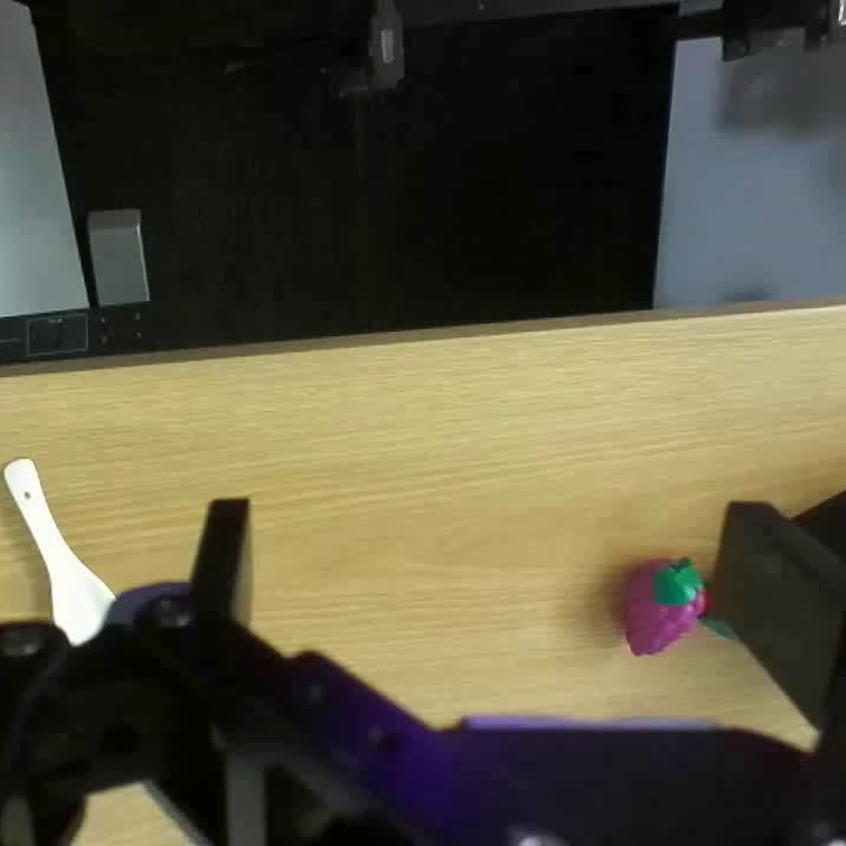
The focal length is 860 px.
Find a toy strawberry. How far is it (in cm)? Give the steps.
Location: (666, 591)
Edge pixels: (665, 559), (665, 648)
Span in pixels = 648 − 559 = 89 px
Physical span ≈ 6.0 cm
Distance from the camera = focal length × physical span / span in pixels = 860 × 6.0 / 89 = 58.0 cm
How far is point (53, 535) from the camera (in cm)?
52.9
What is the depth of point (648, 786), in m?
0.087
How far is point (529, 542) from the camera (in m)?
0.579
